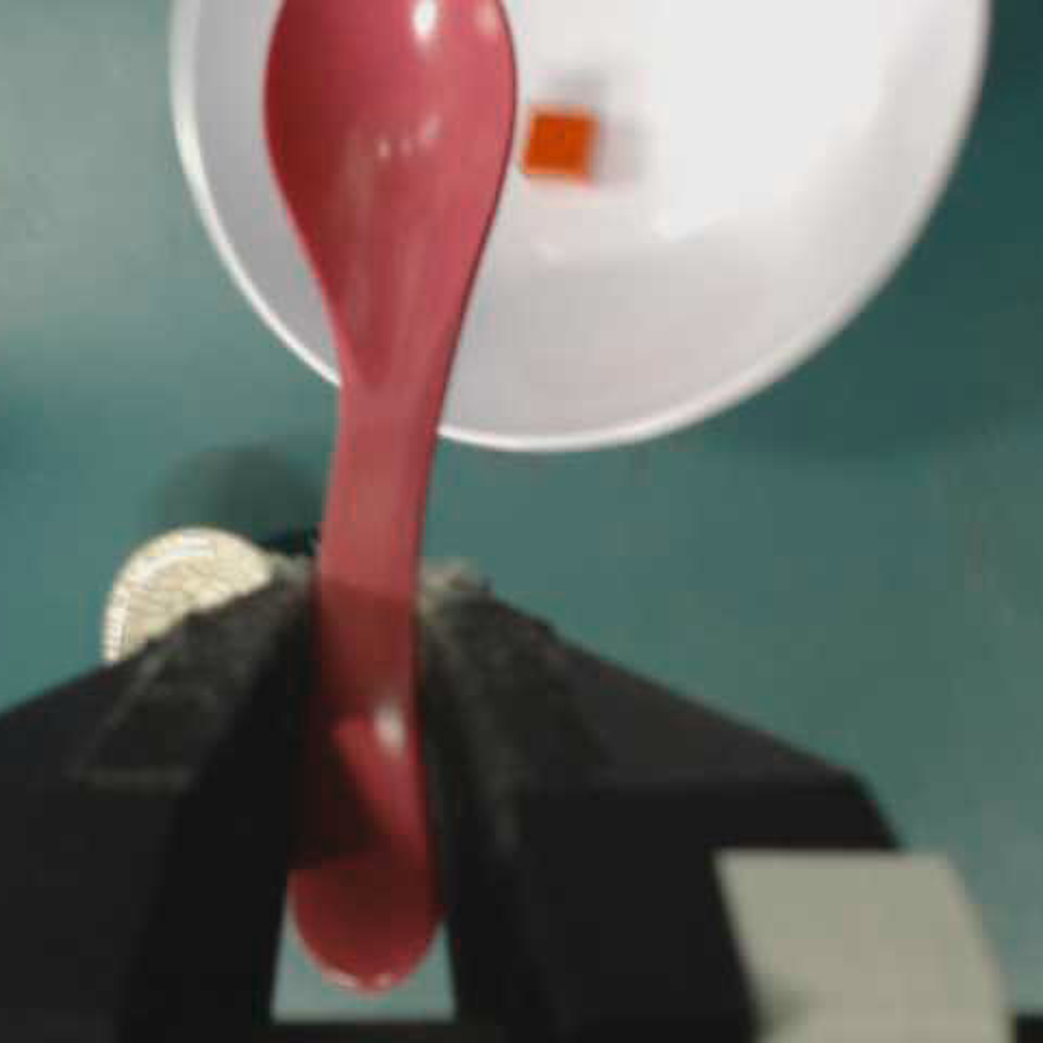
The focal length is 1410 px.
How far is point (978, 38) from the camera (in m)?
0.233
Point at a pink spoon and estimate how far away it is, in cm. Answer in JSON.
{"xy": [392, 327], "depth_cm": 16.2}
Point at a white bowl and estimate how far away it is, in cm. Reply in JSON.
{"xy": [739, 242], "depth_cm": 28.7}
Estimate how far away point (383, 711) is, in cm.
15.1
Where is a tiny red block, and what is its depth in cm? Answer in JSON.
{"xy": [559, 146], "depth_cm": 30.4}
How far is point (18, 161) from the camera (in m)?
0.385
